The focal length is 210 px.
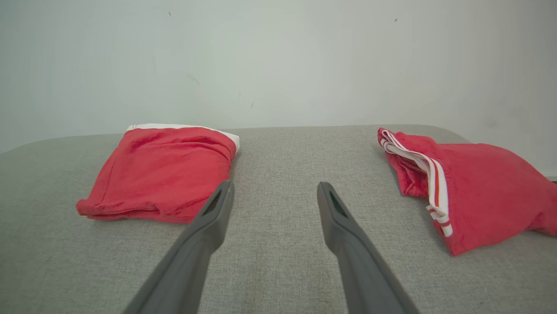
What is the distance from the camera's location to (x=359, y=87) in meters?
0.593

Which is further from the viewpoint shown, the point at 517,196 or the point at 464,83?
the point at 464,83

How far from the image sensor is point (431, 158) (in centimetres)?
23.5

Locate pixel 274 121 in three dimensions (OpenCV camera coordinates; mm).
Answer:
(-8, -106, 660)

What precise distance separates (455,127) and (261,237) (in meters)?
0.719

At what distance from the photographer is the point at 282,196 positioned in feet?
0.823

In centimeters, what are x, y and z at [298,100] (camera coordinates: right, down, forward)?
(6.0, -16.0, 62.3)

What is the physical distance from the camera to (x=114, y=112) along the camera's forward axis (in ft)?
2.236

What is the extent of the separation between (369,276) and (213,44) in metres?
0.628

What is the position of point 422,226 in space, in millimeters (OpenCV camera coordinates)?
(144, 70, 211)

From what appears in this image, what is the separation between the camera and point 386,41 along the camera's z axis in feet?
1.745

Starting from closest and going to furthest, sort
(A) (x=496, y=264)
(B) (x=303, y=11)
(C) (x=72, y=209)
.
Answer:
(A) (x=496, y=264)
(C) (x=72, y=209)
(B) (x=303, y=11)

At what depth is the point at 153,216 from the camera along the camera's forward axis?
0.224 m

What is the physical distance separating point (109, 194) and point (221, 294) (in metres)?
0.162

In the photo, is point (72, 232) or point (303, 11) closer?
point (72, 232)

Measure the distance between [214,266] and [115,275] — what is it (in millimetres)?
93

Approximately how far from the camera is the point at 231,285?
175 mm

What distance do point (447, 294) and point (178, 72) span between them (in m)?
0.696

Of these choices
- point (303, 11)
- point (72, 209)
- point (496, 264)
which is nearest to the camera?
point (496, 264)

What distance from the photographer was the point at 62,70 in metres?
0.624

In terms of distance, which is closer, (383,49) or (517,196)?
(517,196)

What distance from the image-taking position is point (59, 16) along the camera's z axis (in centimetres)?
54.6

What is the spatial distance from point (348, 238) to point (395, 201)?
19.6 cm
